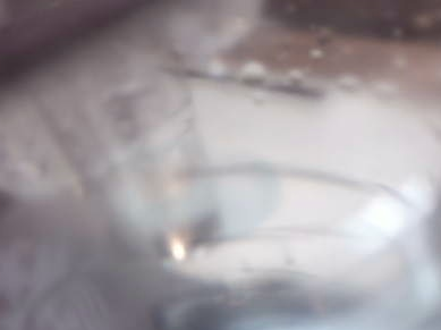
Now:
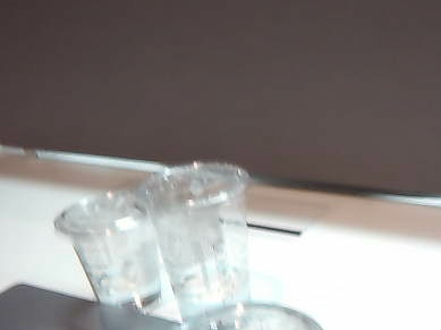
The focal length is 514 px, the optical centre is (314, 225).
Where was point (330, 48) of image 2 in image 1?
out of view
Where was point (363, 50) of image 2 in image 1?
out of view
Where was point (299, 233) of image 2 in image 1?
[324, 93]
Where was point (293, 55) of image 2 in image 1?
out of view
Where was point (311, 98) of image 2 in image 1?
out of view
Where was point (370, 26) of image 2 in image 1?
out of view
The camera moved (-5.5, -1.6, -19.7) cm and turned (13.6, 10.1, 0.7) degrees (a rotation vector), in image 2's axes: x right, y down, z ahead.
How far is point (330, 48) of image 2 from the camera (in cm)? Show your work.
Same point in image 1: out of view, so can't triangulate
Estimated depth ≈ 64.4 cm
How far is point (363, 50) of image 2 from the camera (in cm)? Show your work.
Same point in image 1: out of view, so can't triangulate
Estimated depth ≈ 62.8 cm
